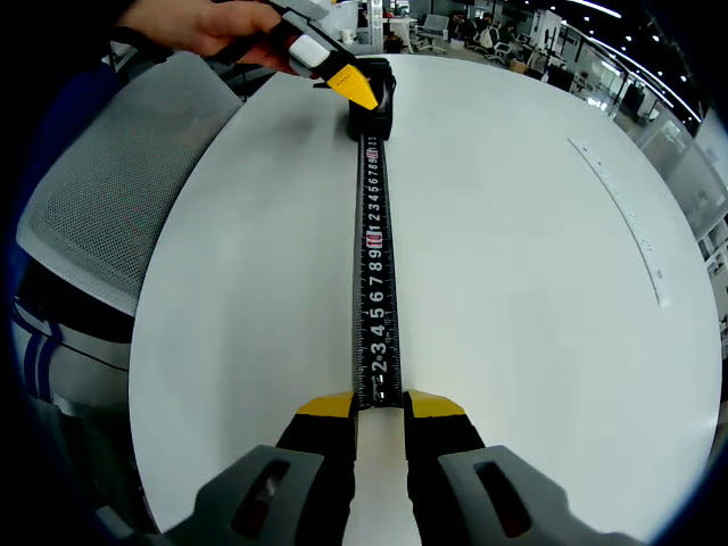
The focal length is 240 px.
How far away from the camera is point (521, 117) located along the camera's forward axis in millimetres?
265

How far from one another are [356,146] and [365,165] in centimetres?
5.3

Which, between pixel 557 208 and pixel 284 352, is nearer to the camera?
pixel 284 352

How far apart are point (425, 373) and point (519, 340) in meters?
0.066

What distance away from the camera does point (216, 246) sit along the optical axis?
0.178 m

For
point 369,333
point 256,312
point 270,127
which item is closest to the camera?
point 369,333

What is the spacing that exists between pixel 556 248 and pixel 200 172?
40.4 cm

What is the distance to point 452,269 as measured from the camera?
15.7 cm

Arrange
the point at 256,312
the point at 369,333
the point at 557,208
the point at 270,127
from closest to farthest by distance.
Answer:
the point at 369,333 → the point at 256,312 → the point at 557,208 → the point at 270,127

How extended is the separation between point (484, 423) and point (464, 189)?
18.1 centimetres

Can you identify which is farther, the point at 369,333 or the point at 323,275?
the point at 323,275

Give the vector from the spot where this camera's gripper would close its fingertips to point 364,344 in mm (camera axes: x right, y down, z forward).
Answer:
(-8, -28, -4)

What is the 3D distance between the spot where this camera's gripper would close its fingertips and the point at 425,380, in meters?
0.027

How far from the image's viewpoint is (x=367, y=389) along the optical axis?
11.1cm

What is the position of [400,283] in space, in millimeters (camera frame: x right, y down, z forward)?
(18, 3, 154)

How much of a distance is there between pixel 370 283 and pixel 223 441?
14.8 cm

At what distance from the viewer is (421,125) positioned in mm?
238

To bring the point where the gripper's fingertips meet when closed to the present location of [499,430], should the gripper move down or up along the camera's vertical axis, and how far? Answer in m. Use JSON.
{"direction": "down", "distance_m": 0.030}

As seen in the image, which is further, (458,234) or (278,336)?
(458,234)

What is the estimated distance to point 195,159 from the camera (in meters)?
0.268

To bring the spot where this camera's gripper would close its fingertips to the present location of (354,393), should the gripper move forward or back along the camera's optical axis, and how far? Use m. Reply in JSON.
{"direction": "back", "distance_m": 0.022}

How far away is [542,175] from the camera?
20.0 centimetres

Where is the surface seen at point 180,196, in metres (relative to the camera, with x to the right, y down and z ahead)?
(-0.239, -0.103, 0.218)

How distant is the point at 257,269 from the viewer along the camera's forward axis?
0.165 metres

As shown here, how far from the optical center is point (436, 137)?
226 millimetres

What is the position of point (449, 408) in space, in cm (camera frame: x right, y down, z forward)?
(3.2, 5.4, 8.6)

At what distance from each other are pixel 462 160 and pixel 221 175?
26.5 cm
